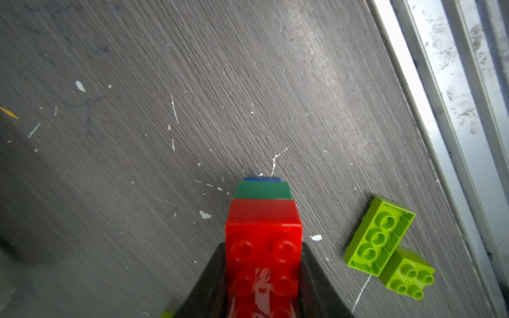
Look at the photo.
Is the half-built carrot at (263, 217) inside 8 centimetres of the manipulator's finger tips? Yes
